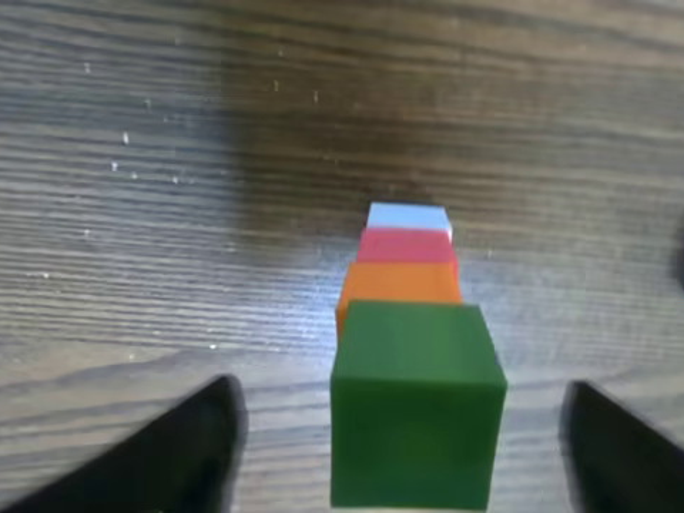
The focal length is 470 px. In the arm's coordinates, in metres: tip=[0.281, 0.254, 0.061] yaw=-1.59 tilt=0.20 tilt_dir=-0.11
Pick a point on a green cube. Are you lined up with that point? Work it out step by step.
Green cube: pixel (418, 378)
Going straight down, the gripper lands at: (402, 404)
Error right in the image: about 0.002 m
Error up in the image: about 0.022 m
Image right, in the arm's axes = (cos(yaw), sin(yaw)) = (cos(-1.59), sin(-1.59)) = (-0.019, -1.000)
Image up, in the arm's axes = (-sin(yaw), cos(yaw)) = (1.000, -0.019)
Move = error right * image right + error up * image up = 0.002 * (-0.019, -1.000) + 0.022 * (1.000, -0.019) = (0.022, -0.002) m
Goal = tip + move = (0.281, 0.254) + (0.022, -0.002) = (0.303, 0.252) m
Length of the move = sqrt(0.022^2 + (-0.002)^2) = 0.022 m
Lined up (within 0.02 m)? 0.022 >= 0.02, so no
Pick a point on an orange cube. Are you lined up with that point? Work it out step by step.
Orange cube: pixel (379, 282)
Going straight down, the gripper lands at: (402, 404)
Error right in the image: about -0.005 m
Error up in the image: about 0.024 m
Image right, in the arm's axes = (cos(yaw), sin(yaw)) = (cos(-1.59), sin(-1.59)) = (-0.019, -1.000)
Image up, in the arm's axes = (-sin(yaw), cos(yaw)) = (1.000, -0.019)
Move = error right * image right + error up * image up = -0.005 * (-0.019, -1.000) + 0.024 * (1.000, -0.019) = (0.024, 0.005) m
Goal = tip + move = (0.281, 0.254) + (0.024, 0.005) = (0.305, 0.259) m
Length of the move = sqrt(0.024^2 + 0.005^2) = 0.025 m
Lined up (within 0.02 m)? 0.025 >= 0.02, so no
